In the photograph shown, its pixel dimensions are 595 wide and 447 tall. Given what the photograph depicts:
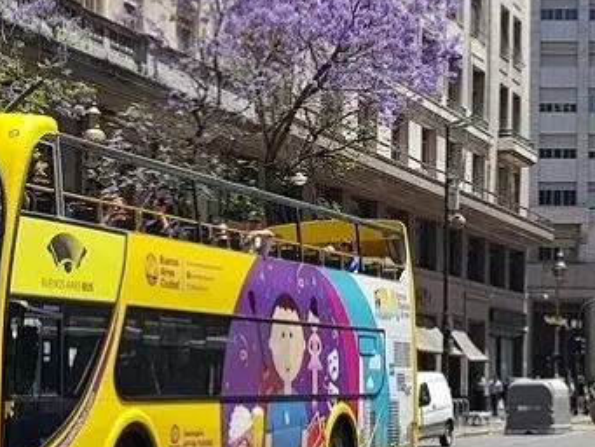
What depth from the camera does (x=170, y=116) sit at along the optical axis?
35180 millimetres

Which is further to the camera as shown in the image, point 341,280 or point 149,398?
point 341,280

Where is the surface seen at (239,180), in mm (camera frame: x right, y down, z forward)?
(-1115, -829, 34708)

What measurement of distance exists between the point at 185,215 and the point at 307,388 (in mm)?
4027

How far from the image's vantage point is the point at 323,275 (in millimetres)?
23493

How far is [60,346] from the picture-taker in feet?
55.1

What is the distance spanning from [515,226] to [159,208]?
48.1 m

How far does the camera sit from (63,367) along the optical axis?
1689cm

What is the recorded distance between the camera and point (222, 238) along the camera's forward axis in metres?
20.6

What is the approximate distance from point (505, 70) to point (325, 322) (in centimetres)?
4544

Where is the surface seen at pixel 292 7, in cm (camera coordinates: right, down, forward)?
(-9, -378, 3128)

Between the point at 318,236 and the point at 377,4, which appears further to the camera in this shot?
the point at 377,4

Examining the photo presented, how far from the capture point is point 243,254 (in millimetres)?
20950

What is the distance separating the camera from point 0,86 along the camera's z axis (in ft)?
78.9

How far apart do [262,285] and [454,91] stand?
40.4 metres

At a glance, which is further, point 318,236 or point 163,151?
point 163,151

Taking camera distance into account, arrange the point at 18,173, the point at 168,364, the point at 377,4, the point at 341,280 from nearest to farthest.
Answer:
1. the point at 18,173
2. the point at 168,364
3. the point at 341,280
4. the point at 377,4

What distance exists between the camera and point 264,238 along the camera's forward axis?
2142cm

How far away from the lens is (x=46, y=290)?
16496 mm

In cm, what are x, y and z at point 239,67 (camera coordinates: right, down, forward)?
(-106, -288, 3294)

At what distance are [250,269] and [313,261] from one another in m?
2.42

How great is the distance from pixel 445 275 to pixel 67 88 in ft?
85.5

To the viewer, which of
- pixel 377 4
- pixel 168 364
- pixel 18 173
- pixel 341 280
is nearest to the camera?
pixel 18 173
